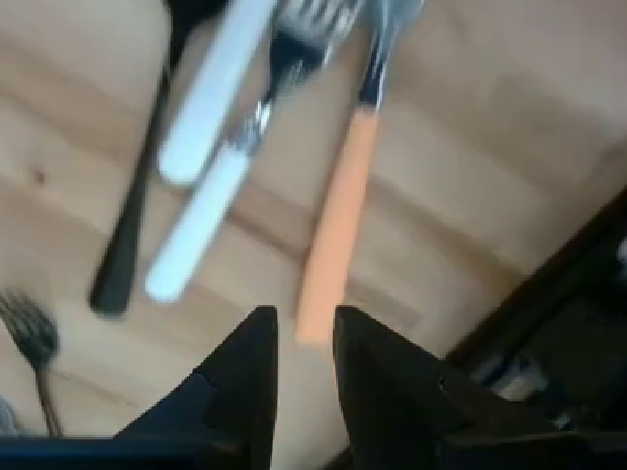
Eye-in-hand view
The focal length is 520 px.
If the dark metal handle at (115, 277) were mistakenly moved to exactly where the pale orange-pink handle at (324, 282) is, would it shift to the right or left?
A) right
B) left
A
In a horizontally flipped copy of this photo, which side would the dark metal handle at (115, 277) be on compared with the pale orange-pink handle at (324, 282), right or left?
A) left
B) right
B
